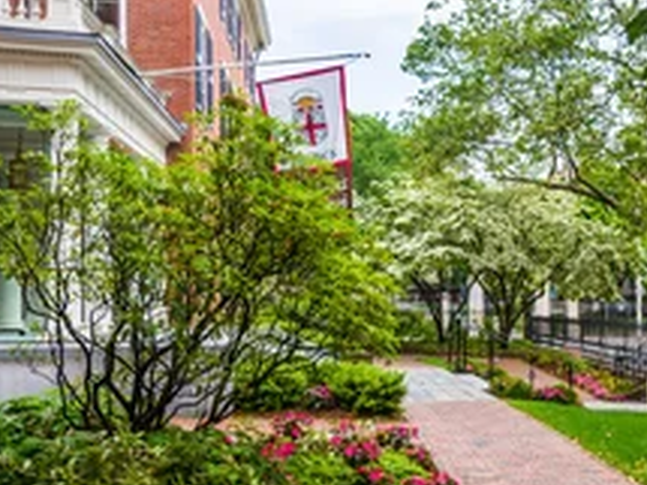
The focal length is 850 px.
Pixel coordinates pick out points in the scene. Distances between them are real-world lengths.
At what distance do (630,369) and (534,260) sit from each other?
894 cm

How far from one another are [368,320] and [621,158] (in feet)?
30.8

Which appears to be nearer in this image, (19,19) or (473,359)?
(19,19)

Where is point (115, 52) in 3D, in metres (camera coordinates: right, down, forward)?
(-3.06, -2.95, 14.69)

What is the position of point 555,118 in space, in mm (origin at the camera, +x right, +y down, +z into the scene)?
(4470, -2369, 15866)

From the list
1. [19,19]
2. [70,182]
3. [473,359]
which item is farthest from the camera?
[473,359]

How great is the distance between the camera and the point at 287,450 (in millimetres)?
7624

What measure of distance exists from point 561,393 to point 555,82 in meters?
6.38

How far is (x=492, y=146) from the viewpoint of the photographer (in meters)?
18.4

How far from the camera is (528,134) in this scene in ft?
55.5

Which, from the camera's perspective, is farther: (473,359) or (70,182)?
(473,359)

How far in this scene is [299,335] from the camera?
759 centimetres

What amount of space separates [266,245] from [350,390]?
24.9 ft

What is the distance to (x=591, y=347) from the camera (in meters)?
24.1

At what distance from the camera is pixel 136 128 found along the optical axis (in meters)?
17.9

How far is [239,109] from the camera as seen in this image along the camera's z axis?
22.8ft

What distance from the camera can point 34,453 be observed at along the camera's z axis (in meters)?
6.61

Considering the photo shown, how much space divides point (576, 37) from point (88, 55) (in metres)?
8.24

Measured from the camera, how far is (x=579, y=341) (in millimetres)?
25800

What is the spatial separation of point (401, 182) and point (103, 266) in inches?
978

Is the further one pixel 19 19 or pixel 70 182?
pixel 19 19

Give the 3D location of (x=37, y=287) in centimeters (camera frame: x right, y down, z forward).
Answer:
(-220, 39, 759)

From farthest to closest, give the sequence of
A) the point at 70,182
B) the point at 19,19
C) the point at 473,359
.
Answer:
the point at 473,359 → the point at 19,19 → the point at 70,182
